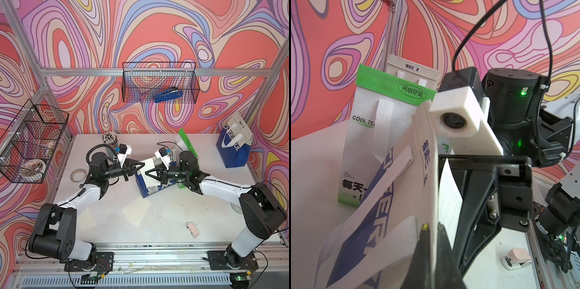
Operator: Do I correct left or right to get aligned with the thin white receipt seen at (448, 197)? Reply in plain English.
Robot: To center on the thin white receipt seen at (448, 197), the arm must translate right.
